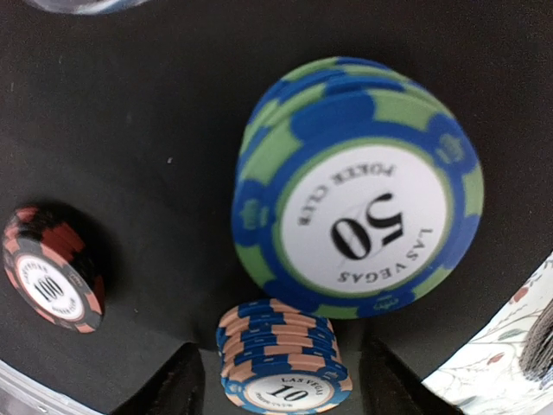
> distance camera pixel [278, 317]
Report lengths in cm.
8.0
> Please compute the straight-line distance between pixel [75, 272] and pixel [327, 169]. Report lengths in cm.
7.1
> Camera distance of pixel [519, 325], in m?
0.099
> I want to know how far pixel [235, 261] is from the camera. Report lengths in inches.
3.0
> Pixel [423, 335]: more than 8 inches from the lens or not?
No
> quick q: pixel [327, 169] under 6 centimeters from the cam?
Yes
